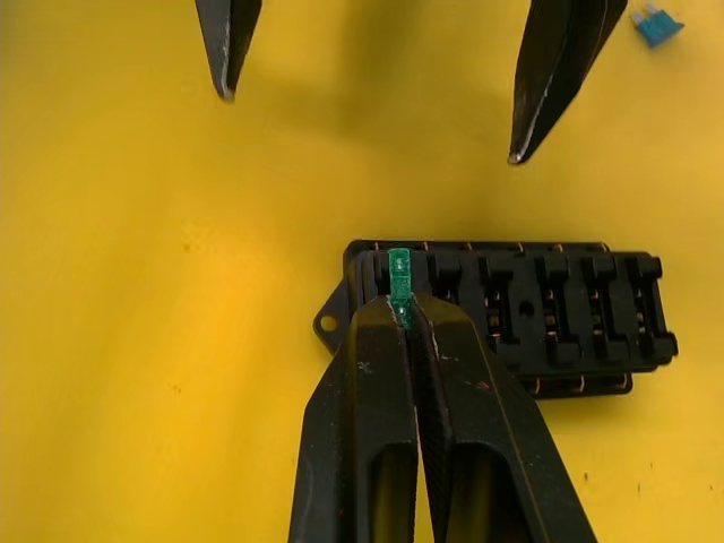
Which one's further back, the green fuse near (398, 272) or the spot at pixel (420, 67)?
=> Looks like the spot at pixel (420, 67).
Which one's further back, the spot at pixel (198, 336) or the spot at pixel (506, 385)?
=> Looks like the spot at pixel (198, 336).
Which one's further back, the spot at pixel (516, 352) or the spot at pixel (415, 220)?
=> Looks like the spot at pixel (415, 220).
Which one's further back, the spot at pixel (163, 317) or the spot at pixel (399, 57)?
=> Looks like the spot at pixel (399, 57).
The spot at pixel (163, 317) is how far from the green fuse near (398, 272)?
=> Best guess: 0.070 metres.
